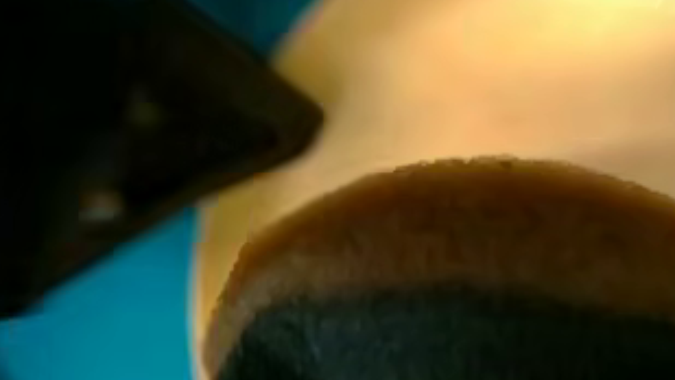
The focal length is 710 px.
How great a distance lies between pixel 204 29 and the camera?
0.15 m

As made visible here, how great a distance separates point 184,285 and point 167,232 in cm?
1.6

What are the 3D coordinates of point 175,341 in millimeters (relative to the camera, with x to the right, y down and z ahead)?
(-46, 45, 217)

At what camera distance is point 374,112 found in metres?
0.18

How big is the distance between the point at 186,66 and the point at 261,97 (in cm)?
2.3

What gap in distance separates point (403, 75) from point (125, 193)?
7.1 cm

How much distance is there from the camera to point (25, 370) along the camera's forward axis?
250 mm

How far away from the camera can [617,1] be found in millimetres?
150

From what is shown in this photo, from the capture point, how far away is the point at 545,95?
159mm

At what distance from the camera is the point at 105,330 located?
23.1cm

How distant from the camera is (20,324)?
0.821 feet

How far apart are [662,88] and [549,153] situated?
0.03m

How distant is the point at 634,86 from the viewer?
0.487 ft

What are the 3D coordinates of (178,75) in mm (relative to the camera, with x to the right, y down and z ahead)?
(-31, -23, 149)

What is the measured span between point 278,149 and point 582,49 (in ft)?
0.25

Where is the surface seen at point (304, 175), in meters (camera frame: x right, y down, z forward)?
(-0.008, -0.004, 0.191)

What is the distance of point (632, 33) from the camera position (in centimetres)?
14.9
